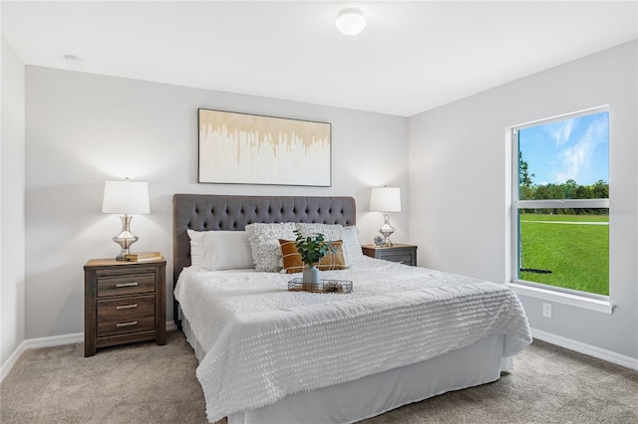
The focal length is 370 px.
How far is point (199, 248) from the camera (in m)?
3.457
